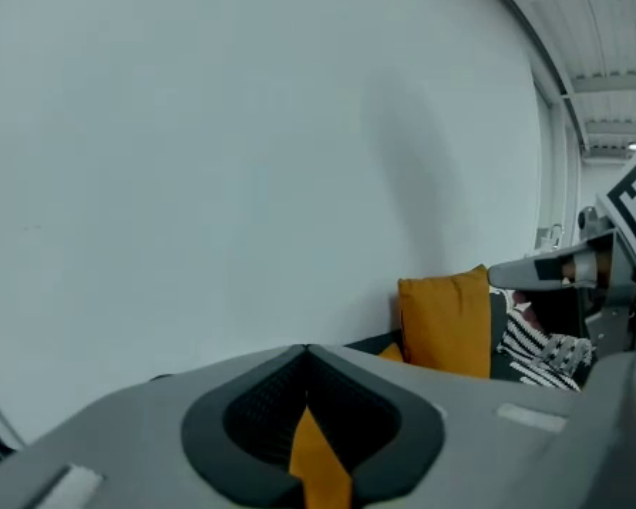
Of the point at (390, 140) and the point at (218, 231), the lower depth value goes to the point at (218, 231).
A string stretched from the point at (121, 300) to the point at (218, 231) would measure 260 mm.
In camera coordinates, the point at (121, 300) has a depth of 348 mm.
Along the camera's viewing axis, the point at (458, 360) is 511 mm out.
